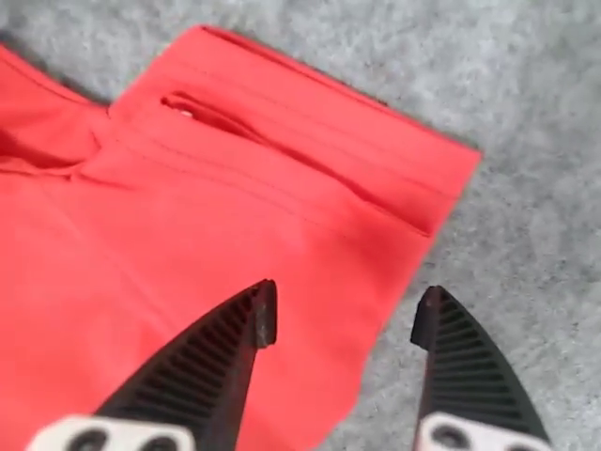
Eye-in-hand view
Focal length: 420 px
Give me the depth of the sleeve located at (x=310, y=160). (in meters)

Depth: 0.151 m.

Give me the depth of the surface at (x=140, y=119). (in meters)

Depth: 0.141 m.

Give me the depth of the surface at (x=306, y=153). (in meters)

Depth: 0.150 m.

Give me the depth of the surface at (x=161, y=334). (in meters)

Depth: 0.172 m.

